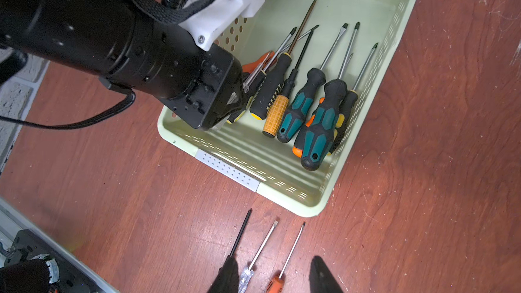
Query: Estimate how far the long-shafted screwdriver at (270, 88) sits to the left or right of the gripper tips.
Result: 1.3 cm left.
Query: How far in front of the tool tip does the long-shafted screwdriver at (270, 88) sit along the gripper's axis, ignoring sideways offset?
Result: 22.4 cm.
Query: How much should the hand move up or down, in its own frame, to line up with the long-shafted screwdriver at (270, 88)?
Result: 4.1 cm up.
